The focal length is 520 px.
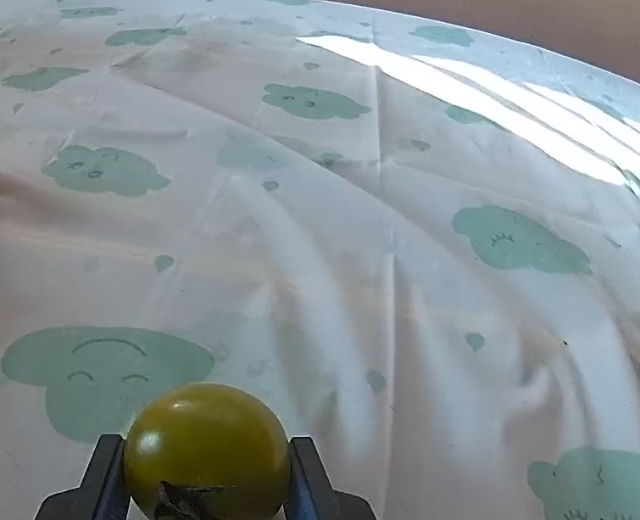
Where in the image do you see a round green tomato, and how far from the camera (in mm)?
(207, 461), 95 mm

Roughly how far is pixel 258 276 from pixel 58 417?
8.8 cm

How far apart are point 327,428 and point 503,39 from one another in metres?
0.490

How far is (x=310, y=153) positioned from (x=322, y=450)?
16.2 cm

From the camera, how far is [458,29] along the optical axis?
49.8cm

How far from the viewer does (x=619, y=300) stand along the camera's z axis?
0.701ft

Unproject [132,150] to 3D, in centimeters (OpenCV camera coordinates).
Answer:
(-9.2, -5.7, 24.7)

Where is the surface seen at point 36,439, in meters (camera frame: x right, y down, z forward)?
(-0.081, 0.052, 0.129)

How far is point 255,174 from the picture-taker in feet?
0.790

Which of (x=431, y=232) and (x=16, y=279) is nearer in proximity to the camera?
(x=16, y=279)

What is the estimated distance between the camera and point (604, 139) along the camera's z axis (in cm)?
35.3

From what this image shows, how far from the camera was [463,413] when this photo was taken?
0.519 ft

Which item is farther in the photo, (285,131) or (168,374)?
(285,131)

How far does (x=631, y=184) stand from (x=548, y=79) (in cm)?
16.9

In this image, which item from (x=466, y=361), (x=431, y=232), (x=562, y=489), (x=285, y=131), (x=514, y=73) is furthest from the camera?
(x=514, y=73)

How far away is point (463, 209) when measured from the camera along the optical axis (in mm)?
242

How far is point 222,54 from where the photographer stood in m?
0.357

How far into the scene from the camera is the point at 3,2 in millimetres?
485
